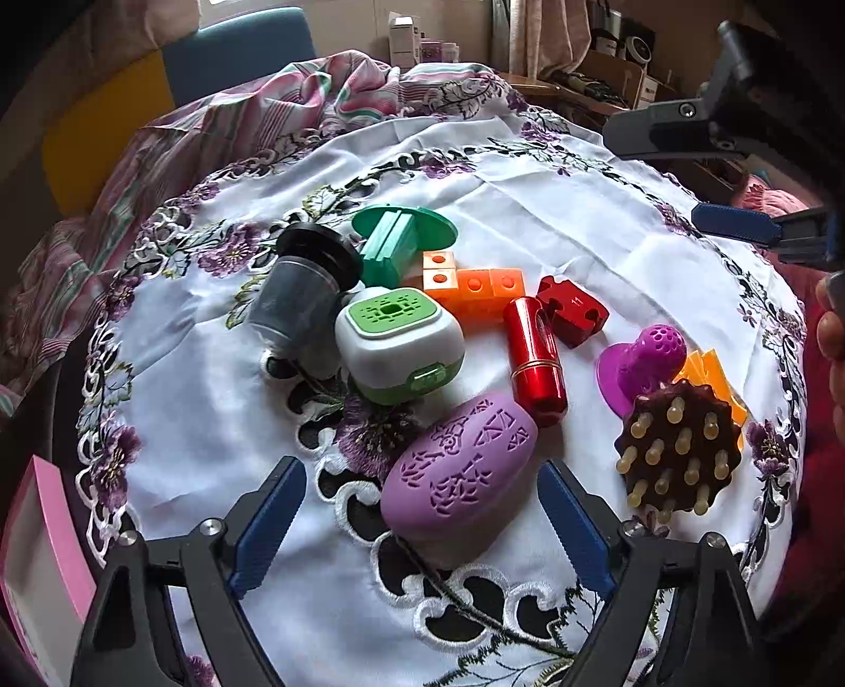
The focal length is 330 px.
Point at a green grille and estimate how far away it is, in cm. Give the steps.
Pixel: (397, 308)
Edges: (355, 322), (429, 298)
Size in the image = √((429 − 355)² + (322 − 298)²) = 78 px
True size ≈ 3.5 cm
Depth = focal length × true size ÷ size in the image = 330 × 3.5 ÷ 78 = 14.8 cm
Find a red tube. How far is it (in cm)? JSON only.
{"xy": [535, 363], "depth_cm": 14.7}
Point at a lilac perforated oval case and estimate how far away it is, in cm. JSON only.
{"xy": [459, 468], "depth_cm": 12.0}
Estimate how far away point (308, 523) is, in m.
0.130
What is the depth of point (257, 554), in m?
0.070
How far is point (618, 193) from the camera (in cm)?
29.1
